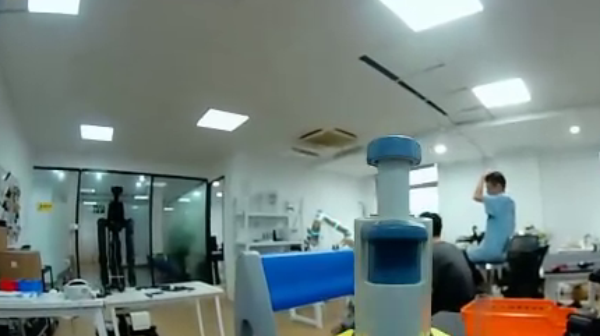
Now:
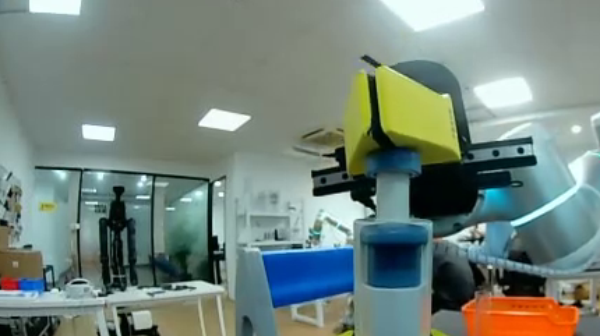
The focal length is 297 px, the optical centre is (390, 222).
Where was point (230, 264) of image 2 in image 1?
[229, 264]
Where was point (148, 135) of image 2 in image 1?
[146, 136]
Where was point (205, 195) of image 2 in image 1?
[203, 196]
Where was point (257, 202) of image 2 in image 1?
[255, 203]
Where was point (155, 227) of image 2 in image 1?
[153, 228]
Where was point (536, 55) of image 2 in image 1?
[534, 55]
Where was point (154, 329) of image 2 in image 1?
[152, 330]
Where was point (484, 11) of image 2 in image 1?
[483, 12]
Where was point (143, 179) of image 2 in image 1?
[141, 179]
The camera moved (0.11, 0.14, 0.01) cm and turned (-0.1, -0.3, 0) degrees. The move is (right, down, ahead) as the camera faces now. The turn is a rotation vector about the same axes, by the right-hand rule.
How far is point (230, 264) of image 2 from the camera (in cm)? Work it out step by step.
Match in image 1: (229, 264)
Lens distortion: too large to triangulate
Depth ≈ 447.3 cm
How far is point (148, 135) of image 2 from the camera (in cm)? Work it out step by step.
Match in image 1: (146, 136)
Lens distortion: too large to triangulate
Depth ≈ 320.9 cm
